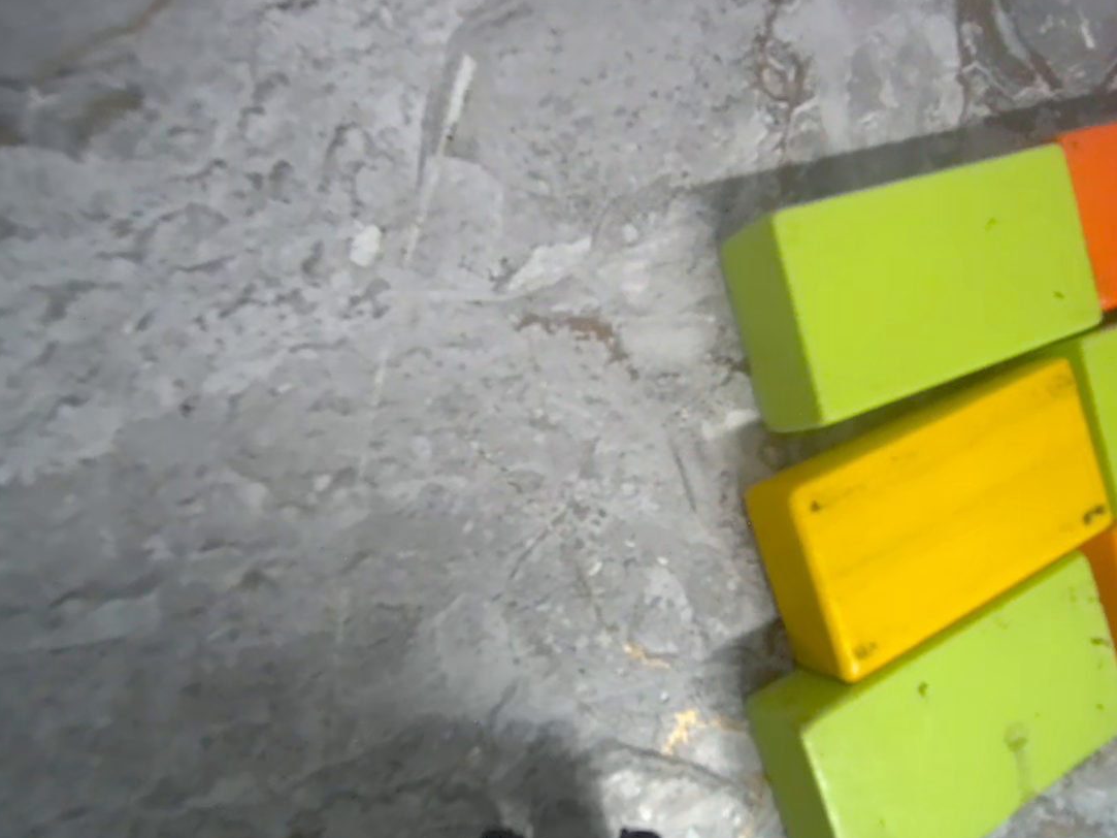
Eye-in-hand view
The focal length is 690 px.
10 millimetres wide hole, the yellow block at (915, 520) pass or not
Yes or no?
no
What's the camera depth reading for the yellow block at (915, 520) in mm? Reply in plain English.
The camera sees the yellow block at (915, 520) at a depth of 102 millimetres.
